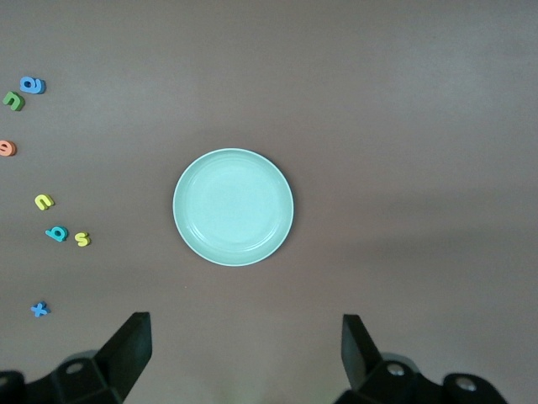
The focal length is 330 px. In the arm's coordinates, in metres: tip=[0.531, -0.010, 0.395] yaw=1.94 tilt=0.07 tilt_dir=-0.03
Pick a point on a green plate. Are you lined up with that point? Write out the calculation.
Green plate: at (234, 208)
Going straight down, the gripper lands at: (268, 197)
Offset right in the image ≈ -0.059 m
Offset up in the image ≈ -0.019 m
Image right, in the arm's axes = (cos(yaw), sin(yaw)) = (cos(1.94), sin(1.94)) = (-0.361, 0.933)
Image up, in the arm's axes = (-sin(yaw), cos(yaw)) = (-0.933, -0.361)
Move = offset right · image right + offset up · image up = -0.059 · (-0.361, 0.933) + (-0.019) · (-0.933, -0.361) = (0.039, -0.048) m
Target = tip + move = (0.531, -0.010) + (0.039, -0.048) = (0.570, -0.058) m
Length of the move = √(0.039² + (-0.048)²) = 0.062 m
Lined up (within 0.02 m)? 0.062 ≥ 0.02, so no
